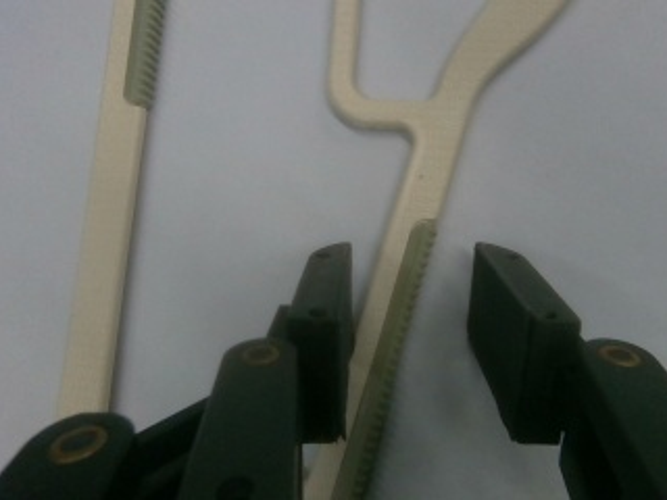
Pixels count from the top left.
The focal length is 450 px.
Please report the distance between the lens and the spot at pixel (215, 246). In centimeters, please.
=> Around 9.8 cm.
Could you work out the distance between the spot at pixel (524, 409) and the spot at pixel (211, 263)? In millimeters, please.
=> Estimated: 66 mm.
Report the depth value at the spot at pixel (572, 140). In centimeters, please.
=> The camera is 9.2 cm from the spot at pixel (572, 140).
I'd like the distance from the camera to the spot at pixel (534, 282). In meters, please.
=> It's about 0.075 m away.
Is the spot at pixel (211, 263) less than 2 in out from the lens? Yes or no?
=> no
